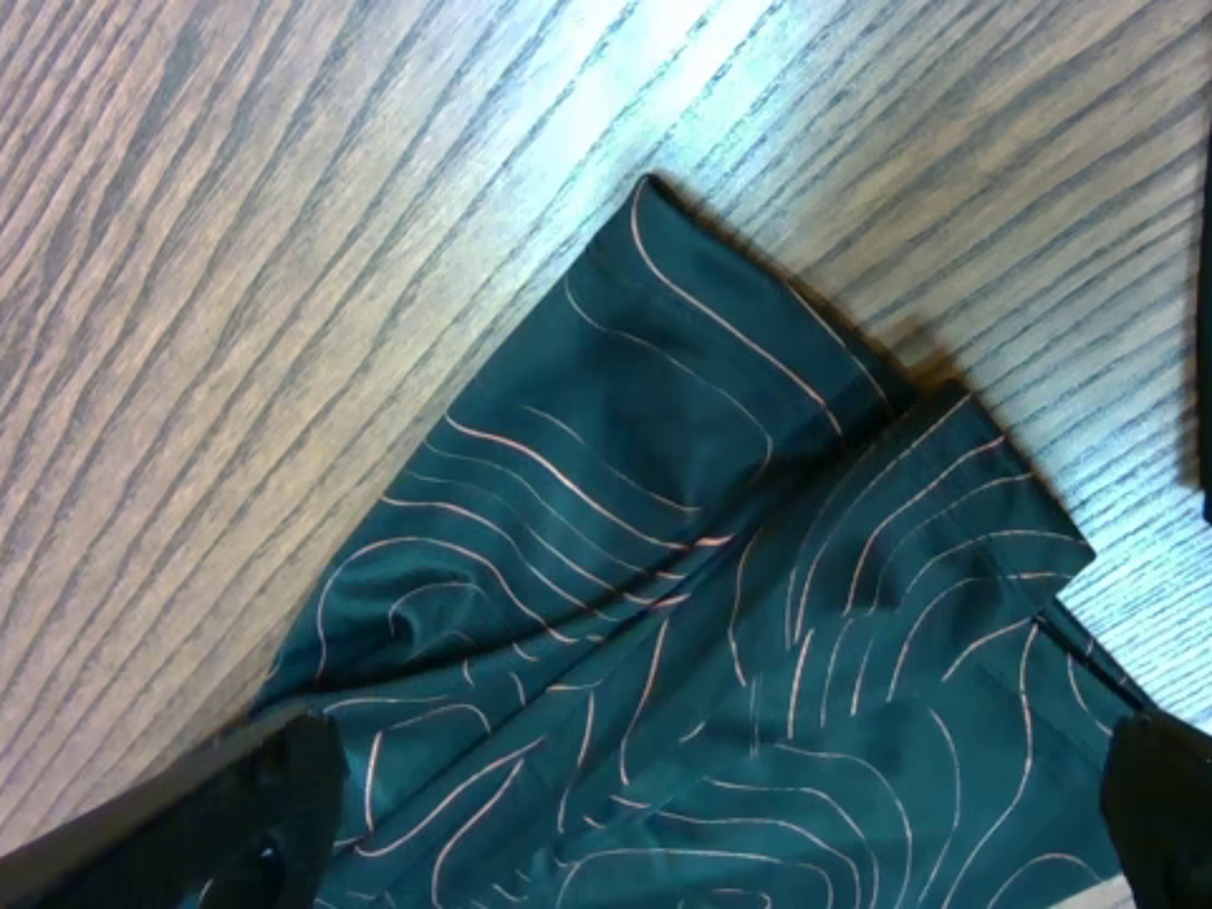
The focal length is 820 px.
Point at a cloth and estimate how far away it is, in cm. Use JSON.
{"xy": [693, 657], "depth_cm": 19.7}
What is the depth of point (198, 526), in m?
0.23
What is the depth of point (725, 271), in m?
0.17
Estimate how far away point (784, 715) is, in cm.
20.7
